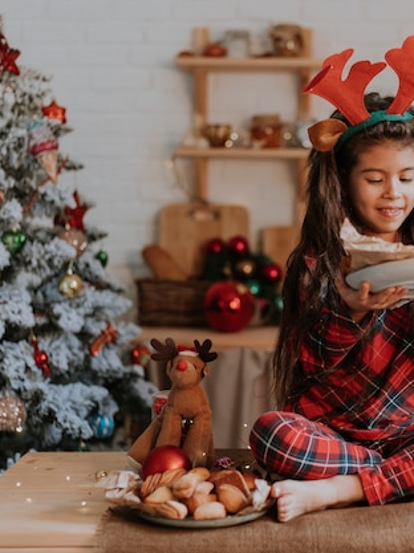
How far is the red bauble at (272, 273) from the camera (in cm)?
357.0
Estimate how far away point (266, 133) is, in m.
3.662
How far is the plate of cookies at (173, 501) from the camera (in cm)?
172.5
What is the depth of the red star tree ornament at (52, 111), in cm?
287.1
